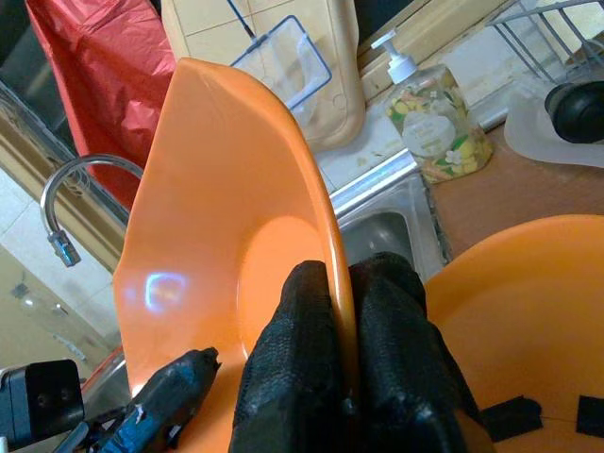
- Depth to pixel [564, 91], please. No need to be exact. Write numbers in words.
- thirty-one centimetres
- Depth to pixel [149, 68], please. No need to be exact. Write numbers in words.
- sixty-four centimetres
- Depth to pixel [123, 119], please. No need to be exact. Write numbers in words.
- sixty-nine centimetres
- Depth to pixel [249, 294], please. No need to be exact. Write numbers in words.
- twenty-one centimetres
- Depth to pixel [400, 196], please. No need to be exact. Write numbers in words.
- fifty centimetres
- Depth to pixel [8, 273], please. No need to be exact. Write numbers in words.
- eighty-four centimetres
- Camera-to-pixel [388, 244] range? No need to be exact. Write numbers in words.
- fifty-three centimetres
